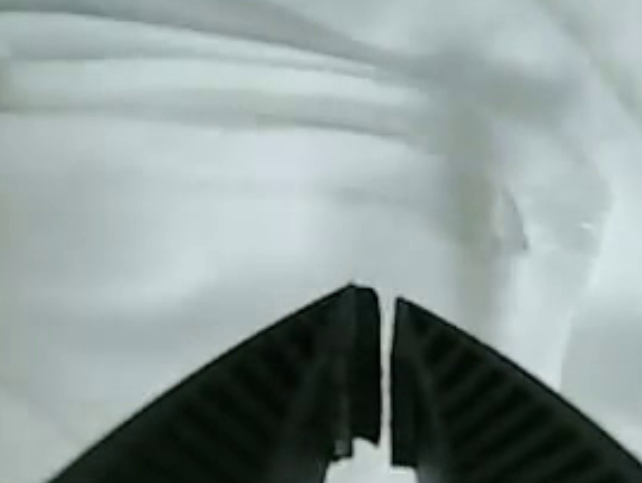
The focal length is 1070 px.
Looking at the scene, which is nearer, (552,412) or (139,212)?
(552,412)

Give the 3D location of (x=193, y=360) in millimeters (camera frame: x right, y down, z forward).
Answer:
(-24, 23, 210)

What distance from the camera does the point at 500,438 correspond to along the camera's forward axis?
10.8 centimetres

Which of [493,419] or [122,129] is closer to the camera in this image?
[493,419]

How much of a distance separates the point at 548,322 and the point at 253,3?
8.1cm

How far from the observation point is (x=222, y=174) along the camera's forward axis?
0.199 m

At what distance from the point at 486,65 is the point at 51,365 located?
3.92 inches

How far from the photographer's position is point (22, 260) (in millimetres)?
206

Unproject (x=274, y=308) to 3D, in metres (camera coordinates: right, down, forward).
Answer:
(-0.009, 0.013, 0.206)

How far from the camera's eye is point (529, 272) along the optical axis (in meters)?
0.200

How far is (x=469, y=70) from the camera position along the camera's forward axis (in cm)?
19.0

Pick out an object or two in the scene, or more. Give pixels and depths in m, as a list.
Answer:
- white shirt [217, 174]: 0.199 m

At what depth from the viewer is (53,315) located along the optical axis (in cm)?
20.9

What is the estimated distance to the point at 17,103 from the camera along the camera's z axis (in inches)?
7.75

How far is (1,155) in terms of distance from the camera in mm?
200

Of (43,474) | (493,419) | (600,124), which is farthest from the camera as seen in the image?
(43,474)

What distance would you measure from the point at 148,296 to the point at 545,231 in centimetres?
7.5
